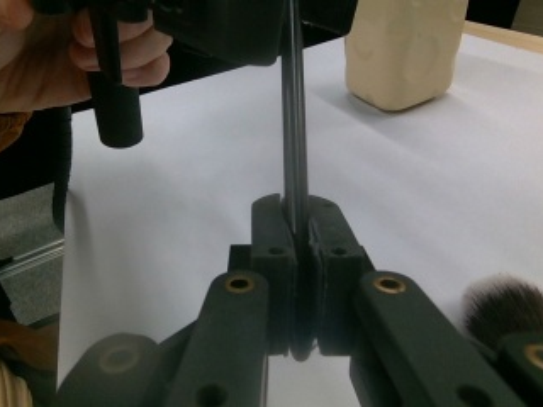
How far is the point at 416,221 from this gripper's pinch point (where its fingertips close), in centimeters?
15.3

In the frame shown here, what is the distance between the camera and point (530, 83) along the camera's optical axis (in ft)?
1.162

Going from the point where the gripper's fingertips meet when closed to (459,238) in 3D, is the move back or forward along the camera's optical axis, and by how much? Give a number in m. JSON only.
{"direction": "forward", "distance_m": 0.111}

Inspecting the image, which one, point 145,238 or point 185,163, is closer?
point 145,238

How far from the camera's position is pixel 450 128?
0.315 meters

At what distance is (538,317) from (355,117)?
0.238 m

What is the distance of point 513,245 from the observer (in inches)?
8.43

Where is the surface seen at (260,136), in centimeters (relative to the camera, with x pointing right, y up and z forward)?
(-1.1, 6.3, 34.8)

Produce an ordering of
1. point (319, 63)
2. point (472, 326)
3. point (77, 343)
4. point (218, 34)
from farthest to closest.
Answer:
1. point (319, 63)
2. point (77, 343)
3. point (472, 326)
4. point (218, 34)

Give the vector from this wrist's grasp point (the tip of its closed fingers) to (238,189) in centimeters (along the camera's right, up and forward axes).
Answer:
(-3.1, 1.8, 17.7)

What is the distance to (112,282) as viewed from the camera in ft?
0.764

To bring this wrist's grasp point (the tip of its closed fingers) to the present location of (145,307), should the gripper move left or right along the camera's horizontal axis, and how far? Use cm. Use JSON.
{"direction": "left", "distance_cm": 7.9}

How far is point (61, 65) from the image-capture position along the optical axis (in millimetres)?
195

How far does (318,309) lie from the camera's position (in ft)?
0.256

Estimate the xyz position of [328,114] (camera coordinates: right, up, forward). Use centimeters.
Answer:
(5.5, 8.7, 36.3)

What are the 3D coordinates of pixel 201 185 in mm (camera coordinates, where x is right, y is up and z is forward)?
(-58, 15, 301)

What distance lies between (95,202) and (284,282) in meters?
0.273

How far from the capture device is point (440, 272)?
20.7cm

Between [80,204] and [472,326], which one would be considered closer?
[472,326]

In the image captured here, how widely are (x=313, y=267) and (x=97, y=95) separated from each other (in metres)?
0.180

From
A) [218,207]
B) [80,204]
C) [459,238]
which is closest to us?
[459,238]

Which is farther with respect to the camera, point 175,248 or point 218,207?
point 218,207

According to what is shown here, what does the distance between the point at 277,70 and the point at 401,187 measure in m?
0.270

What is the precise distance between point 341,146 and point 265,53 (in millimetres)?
233

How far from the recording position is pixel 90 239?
0.268 metres

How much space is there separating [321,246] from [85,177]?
31.9 cm

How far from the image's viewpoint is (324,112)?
0.365m
